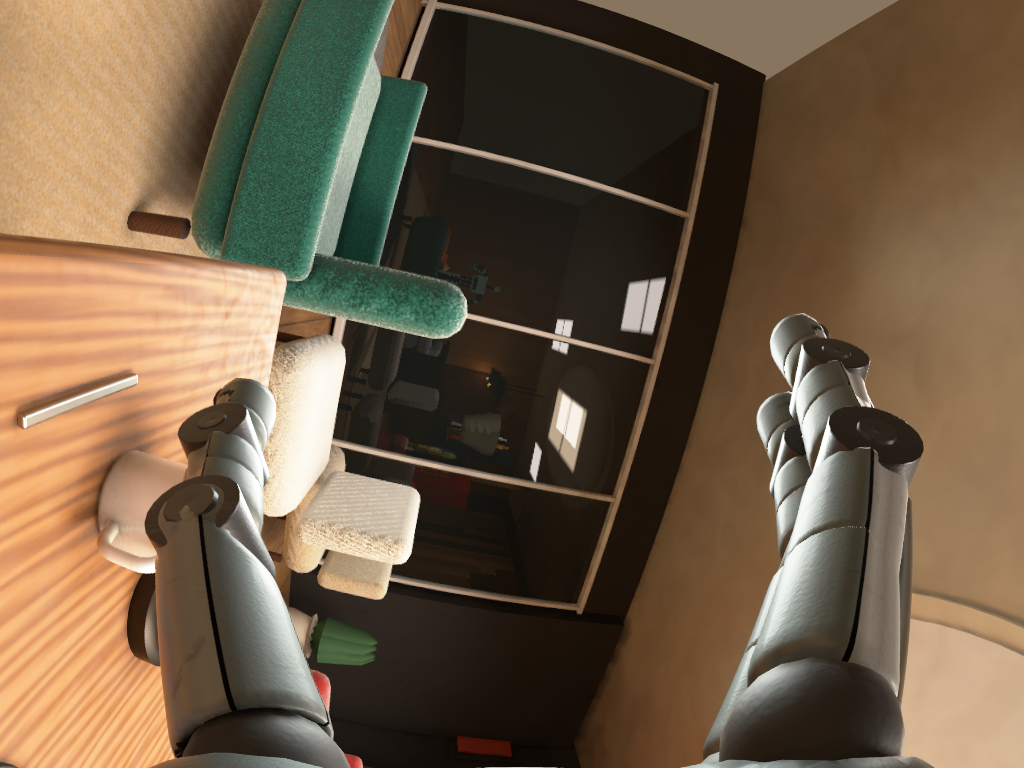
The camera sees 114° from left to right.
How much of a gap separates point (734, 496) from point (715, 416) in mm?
825

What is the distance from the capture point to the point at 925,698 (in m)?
1.422

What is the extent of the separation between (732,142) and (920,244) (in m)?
2.545

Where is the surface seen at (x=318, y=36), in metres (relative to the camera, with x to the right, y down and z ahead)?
(-0.485, -0.870, 1.018)

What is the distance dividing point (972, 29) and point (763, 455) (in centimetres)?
328.3

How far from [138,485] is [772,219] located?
4.563 meters

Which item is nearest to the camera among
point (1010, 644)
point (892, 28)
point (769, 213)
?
point (1010, 644)

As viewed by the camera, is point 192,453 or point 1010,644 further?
point 1010,644

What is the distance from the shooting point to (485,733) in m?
4.801

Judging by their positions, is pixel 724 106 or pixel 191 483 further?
pixel 724 106

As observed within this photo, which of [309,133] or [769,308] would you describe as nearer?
[309,133]

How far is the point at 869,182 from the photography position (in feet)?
8.680

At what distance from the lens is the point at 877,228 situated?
100.79 inches

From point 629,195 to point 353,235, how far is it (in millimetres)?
2839

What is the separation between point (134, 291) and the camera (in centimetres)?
30.1

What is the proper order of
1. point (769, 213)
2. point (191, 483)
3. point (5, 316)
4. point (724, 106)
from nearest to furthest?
1. point (191, 483)
2. point (5, 316)
3. point (769, 213)
4. point (724, 106)

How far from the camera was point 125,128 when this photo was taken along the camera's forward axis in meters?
0.963

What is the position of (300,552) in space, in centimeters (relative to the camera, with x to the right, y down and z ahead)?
(-133.0, 105.9, 292.4)

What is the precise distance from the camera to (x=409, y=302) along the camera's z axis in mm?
1196

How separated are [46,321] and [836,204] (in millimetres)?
3990

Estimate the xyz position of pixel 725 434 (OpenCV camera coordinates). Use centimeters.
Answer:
(177.8, 42.1, 401.2)

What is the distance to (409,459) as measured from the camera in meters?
4.279

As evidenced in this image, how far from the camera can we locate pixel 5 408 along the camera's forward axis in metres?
0.184
